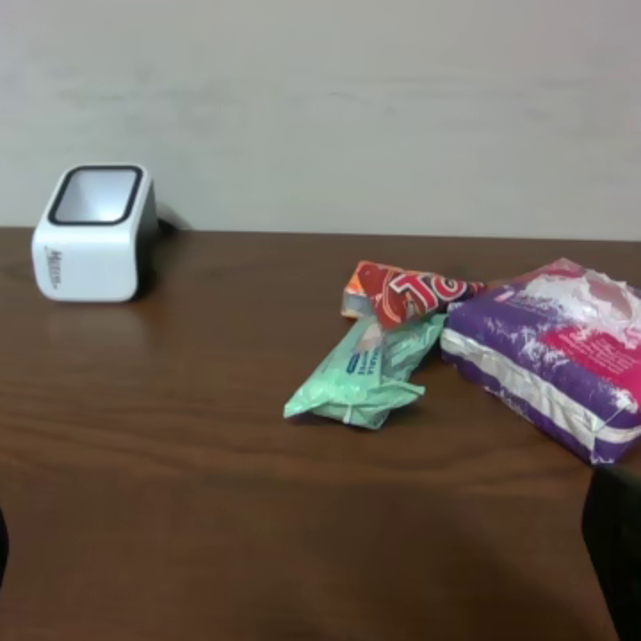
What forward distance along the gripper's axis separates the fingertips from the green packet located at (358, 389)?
22.1 centimeters.
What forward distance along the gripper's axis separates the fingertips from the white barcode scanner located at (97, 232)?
39.2 centimeters.
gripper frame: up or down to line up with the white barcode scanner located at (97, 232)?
Down.
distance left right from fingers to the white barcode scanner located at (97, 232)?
Left 15.4 centimeters.
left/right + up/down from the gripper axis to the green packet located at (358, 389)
Right 4.5 centimeters and down 10.8 centimeters.
